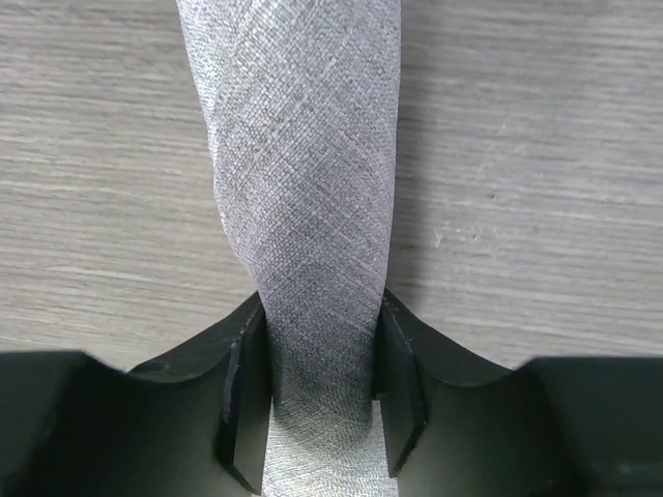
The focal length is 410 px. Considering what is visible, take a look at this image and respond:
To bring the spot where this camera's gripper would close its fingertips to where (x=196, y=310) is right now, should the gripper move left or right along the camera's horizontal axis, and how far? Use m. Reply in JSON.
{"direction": "left", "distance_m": 0.053}

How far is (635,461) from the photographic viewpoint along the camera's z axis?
0.029m

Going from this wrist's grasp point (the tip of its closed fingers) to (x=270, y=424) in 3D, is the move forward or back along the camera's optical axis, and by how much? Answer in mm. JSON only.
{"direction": "back", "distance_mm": 26}

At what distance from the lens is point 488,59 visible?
0.114 meters

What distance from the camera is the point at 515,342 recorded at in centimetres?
15.2

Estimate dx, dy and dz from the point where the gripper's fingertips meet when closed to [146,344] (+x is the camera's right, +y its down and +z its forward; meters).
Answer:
(-0.079, 0.024, 0.028)

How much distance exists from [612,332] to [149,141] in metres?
0.177

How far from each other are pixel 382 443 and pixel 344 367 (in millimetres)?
39

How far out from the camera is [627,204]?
12.6 cm

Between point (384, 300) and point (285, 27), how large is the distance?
7.9 cm

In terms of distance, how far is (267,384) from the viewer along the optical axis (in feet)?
0.371

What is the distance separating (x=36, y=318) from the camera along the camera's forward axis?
0.179 m

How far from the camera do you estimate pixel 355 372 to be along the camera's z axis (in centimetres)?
11.4

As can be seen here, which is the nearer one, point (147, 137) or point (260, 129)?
point (260, 129)

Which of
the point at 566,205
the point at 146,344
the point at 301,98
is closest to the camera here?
the point at 301,98

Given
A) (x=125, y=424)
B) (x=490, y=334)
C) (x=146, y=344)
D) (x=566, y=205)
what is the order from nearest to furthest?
(x=125, y=424) < (x=566, y=205) < (x=490, y=334) < (x=146, y=344)

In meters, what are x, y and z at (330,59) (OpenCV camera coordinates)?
(0.000, -0.040, 0.086)

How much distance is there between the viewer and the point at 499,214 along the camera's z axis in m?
0.132

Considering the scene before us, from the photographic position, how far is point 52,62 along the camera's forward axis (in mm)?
130

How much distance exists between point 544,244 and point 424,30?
0.078 metres

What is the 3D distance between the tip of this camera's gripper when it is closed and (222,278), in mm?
41

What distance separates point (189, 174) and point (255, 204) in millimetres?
57

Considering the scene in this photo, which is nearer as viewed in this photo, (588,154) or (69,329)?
(588,154)

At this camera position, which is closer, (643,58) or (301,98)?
(301,98)

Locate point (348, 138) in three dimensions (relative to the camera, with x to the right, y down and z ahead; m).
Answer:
(0.004, -0.025, 0.092)

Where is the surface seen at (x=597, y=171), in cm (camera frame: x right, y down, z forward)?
(8.1, -2.4, 12.3)

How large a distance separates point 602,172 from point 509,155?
0.094 ft
